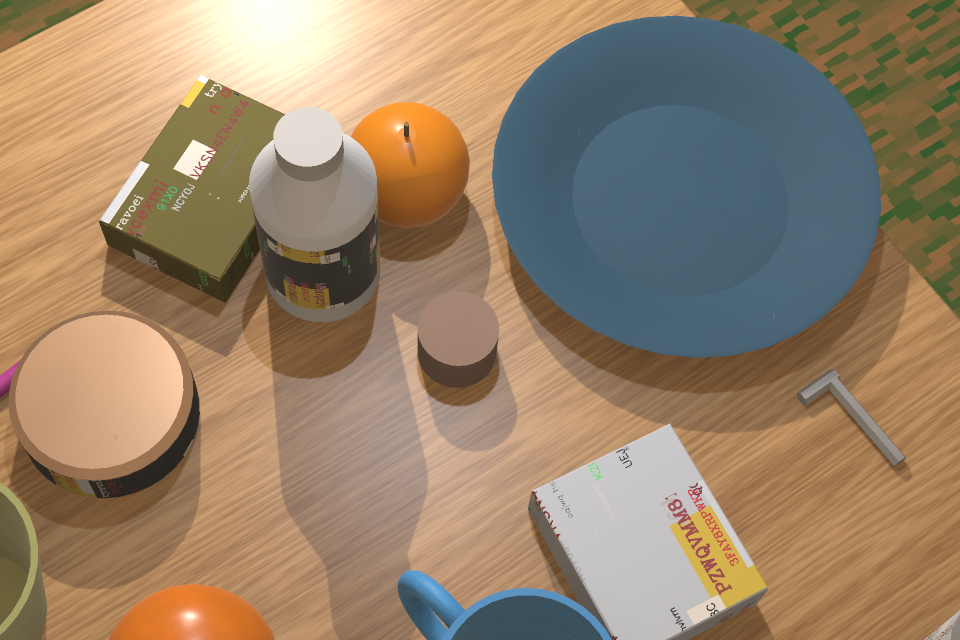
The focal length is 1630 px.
As the crow flies, the can located at (105, 404) to the box located at (196, 191) is 12.2cm.
The spot at pixel (32, 43) sits 87.5cm from the camera.
The distance from the camera to the can located at (105, 404) is 75.4cm.
The camera is separated from the box located at (196, 191) by 81.1cm.
Ranking the bottle located at (316, 217) and the plate located at (686, 186) by depth, the farther comes out as the plate.
The Euclidean distance from the plate located at (686, 186) to the bottle located at (316, 217) measures 22.0cm.
